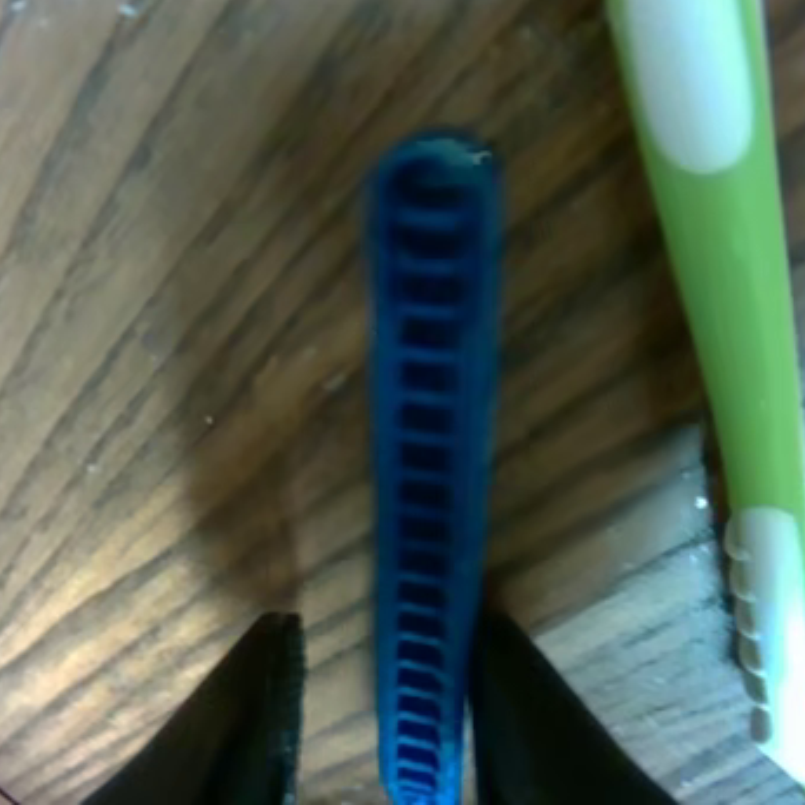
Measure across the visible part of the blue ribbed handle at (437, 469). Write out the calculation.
True span ≈ 1.2 cm
Edges: (373, 469), (490, 469)
Span in pixels = 490 - 373 = 117 px
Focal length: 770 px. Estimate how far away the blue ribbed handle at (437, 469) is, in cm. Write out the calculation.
Distance = focal length × true span / span in pixels = 770 × 1.2 / 117 = 7.9 cm
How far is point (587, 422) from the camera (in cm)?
8.0
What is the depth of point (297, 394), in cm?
8.7
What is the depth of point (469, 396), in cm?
7.1
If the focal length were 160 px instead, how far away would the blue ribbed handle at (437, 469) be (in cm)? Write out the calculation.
Distance = focal length × true span / span in pixels = 160 × 1.2 / 117 = 1.6 cm
